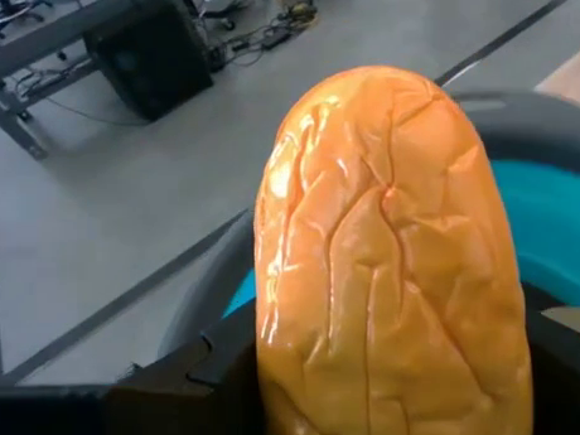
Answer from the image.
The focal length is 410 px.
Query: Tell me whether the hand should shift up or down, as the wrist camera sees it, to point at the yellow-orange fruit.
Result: Up.
